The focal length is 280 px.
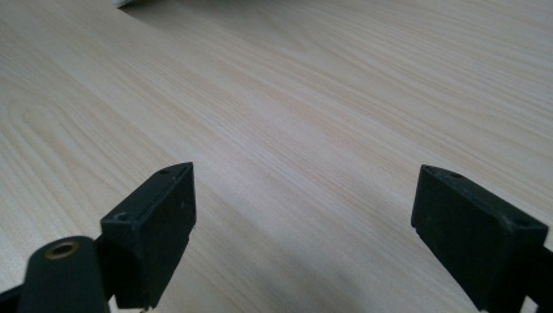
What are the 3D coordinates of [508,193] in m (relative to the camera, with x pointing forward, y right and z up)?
(0.158, 0.130, -0.021)

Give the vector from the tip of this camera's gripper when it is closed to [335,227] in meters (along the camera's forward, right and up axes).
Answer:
(0.031, 0.021, -0.029)

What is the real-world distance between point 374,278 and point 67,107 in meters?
0.205

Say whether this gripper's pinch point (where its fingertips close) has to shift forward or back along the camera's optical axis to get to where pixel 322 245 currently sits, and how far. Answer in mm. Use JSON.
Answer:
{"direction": "forward", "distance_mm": 25}

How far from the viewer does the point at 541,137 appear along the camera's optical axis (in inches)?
7.20

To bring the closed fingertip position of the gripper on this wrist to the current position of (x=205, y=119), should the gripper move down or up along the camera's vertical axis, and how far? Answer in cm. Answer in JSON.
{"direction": "up", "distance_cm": 3.0}

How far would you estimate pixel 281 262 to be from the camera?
133mm

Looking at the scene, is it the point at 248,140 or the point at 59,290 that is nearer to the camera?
the point at 59,290

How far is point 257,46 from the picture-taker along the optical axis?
221 mm

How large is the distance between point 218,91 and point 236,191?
76mm

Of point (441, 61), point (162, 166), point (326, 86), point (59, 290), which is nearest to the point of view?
point (59, 290)

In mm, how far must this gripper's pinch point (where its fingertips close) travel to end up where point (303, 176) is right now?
48

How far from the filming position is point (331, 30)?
0.239 m

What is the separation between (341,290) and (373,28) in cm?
21.6

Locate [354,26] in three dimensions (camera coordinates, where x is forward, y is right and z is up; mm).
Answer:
(245, 68, 112)

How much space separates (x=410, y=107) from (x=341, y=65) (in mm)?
59

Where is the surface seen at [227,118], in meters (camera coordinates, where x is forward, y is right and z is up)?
(0.181, -0.031, 0.024)

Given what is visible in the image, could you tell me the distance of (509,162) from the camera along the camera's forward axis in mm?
170

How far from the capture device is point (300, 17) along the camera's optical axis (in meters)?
0.246

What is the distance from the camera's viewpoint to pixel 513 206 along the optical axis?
6.8 cm

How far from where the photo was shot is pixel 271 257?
0.440ft

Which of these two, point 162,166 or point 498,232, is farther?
point 162,166

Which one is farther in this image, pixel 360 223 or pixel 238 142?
pixel 238 142

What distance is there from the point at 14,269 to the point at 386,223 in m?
0.174

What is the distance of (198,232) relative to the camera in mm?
140

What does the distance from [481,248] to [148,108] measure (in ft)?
0.596

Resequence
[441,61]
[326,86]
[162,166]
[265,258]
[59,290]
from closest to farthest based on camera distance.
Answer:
[59,290] < [265,258] < [162,166] < [326,86] < [441,61]
